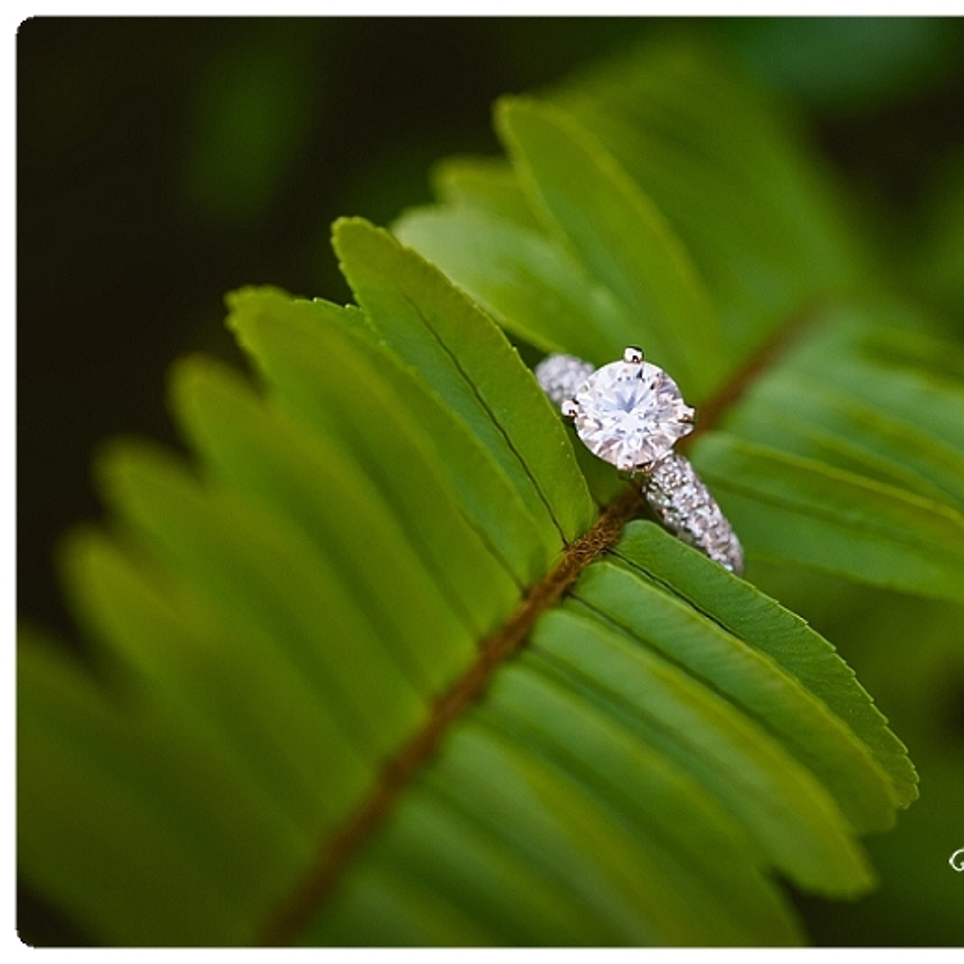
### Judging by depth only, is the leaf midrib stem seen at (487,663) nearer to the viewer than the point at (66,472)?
Yes

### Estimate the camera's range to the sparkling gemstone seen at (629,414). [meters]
0.101 m

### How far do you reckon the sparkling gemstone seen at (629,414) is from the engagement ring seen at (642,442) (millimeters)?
2 mm

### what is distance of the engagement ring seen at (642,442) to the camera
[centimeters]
10.0 cm

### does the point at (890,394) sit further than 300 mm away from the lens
No

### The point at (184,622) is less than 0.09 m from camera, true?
No

